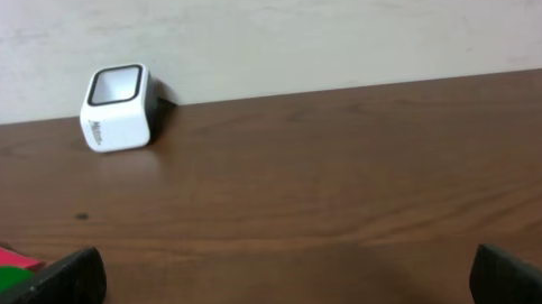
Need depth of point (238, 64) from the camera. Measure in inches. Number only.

22.8

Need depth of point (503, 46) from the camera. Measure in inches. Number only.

21.6

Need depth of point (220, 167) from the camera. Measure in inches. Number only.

17.7

